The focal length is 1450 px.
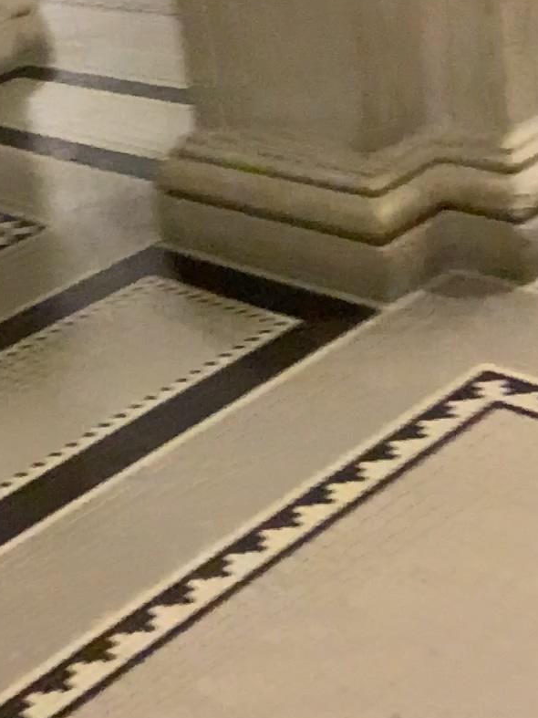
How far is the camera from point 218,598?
225 cm

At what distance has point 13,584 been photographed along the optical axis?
2354 millimetres

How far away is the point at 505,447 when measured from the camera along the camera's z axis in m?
2.52

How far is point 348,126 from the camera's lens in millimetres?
3097

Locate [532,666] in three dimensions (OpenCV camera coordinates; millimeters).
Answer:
(350, 408, 2033)

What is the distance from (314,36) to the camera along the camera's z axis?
3.00 m

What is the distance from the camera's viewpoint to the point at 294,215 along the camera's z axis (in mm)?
3113

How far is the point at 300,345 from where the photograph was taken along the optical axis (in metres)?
2.95

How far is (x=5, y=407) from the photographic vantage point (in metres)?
2.89

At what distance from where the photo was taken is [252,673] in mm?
2093
